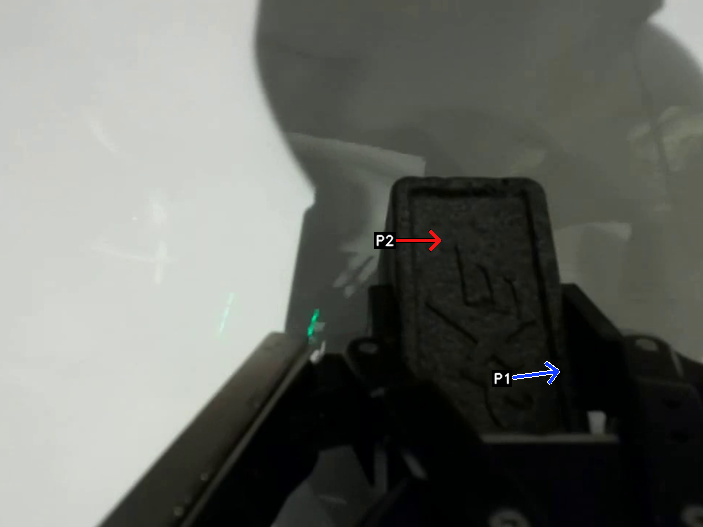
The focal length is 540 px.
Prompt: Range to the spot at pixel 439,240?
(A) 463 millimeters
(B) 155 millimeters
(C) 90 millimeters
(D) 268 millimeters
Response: B

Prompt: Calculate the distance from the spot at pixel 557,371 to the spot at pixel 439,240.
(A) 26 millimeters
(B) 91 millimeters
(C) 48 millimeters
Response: C

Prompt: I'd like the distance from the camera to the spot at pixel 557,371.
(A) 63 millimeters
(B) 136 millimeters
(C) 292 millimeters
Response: B

